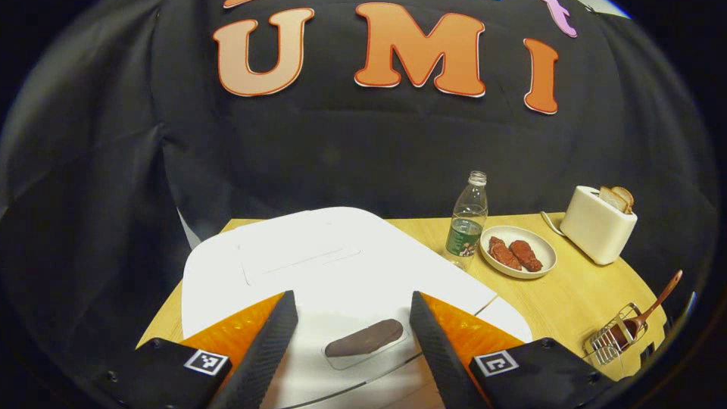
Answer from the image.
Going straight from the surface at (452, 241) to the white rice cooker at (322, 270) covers 29 centimeters.
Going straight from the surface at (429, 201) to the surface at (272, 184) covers 48 centimeters.
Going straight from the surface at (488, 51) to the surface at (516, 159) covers 38 centimeters.
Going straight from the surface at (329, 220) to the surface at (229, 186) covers 66 centimeters.
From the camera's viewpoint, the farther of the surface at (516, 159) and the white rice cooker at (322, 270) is the surface at (516, 159).
